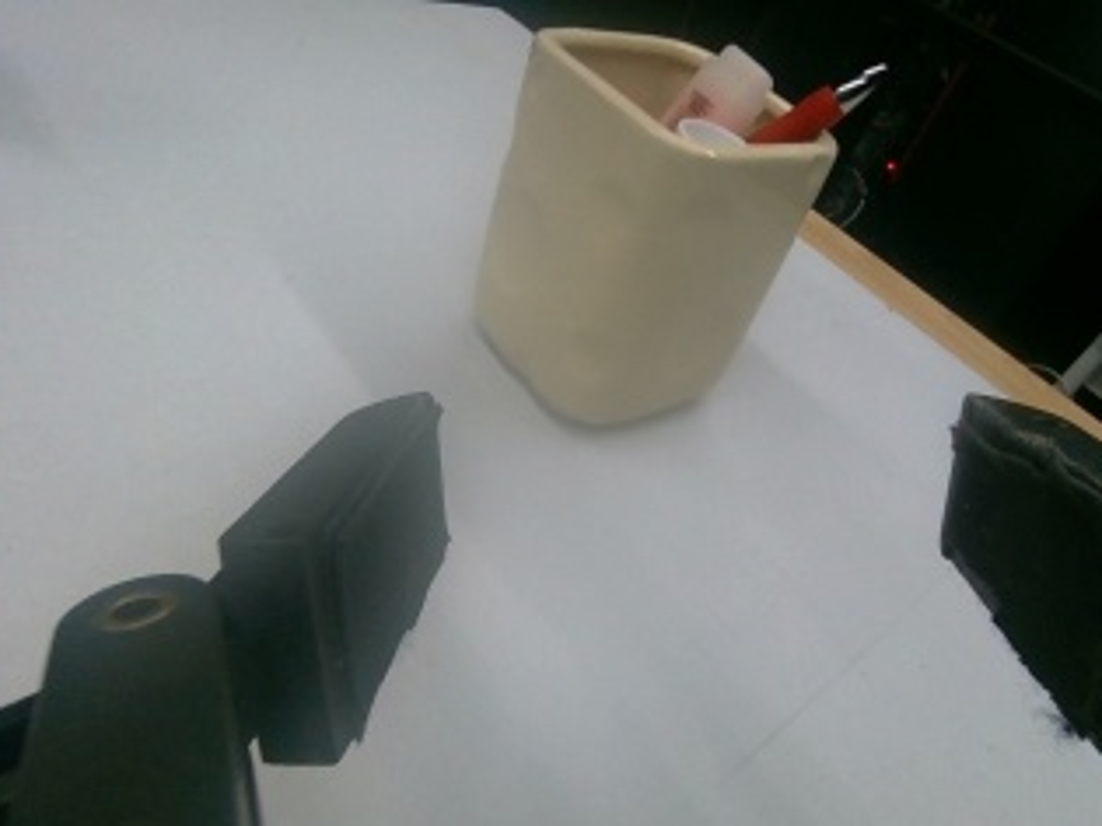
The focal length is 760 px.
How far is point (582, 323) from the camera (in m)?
0.23
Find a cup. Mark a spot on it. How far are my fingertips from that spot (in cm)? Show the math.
Where the fingertips would meet: pixel (695, 464), depth ~ 11.2 cm
Cup: pixel (638, 229), depth ~ 21.1 cm
Ahead = object depth - fingertip depth = 21.1 - 11.2 = 9.9 cm
Right of the fingertips ~ -0.8 cm
Down from the fingertips ~ -5.9 cm
Total distance = sqrt(ahead**2 + right**2 + down**2) = sqrt(9.9**2 + (-0.8)**2 + (-5.9)**2) = 11.6 cm
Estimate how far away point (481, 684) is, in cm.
18.7
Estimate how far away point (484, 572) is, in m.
0.21
